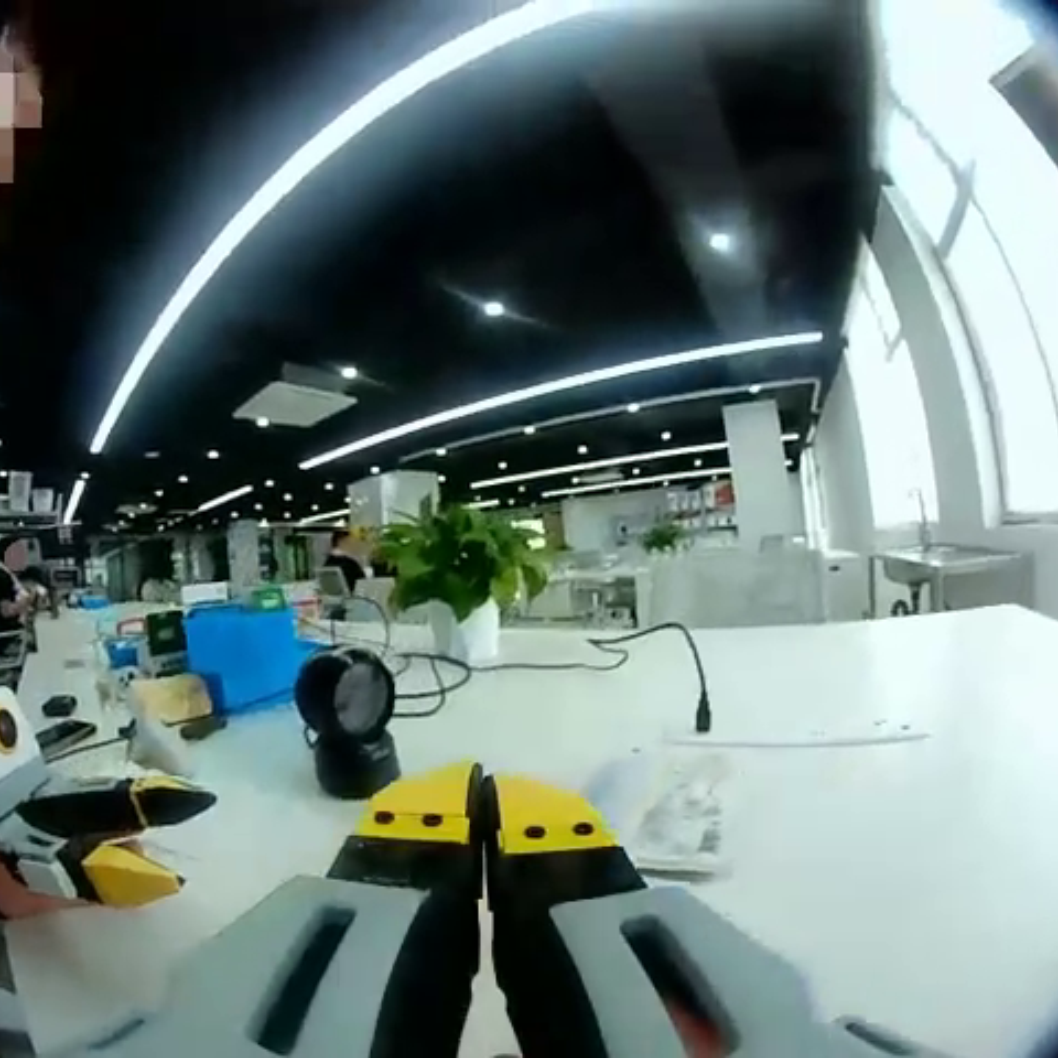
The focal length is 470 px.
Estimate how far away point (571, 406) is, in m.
4.948
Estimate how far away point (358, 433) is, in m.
5.005
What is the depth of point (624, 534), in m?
4.842
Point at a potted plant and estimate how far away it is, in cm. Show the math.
Pixel: (461, 560)
Endpoints: (391, 525), (504, 605)
Size in the image = sqrt((504 - 391)^2 + (605 - 525)^2) = 138 px
Real size: about 26.2 cm
Depth = focal length * real size / size in the image = 470 * 26.2 / 138 = 89.2 cm
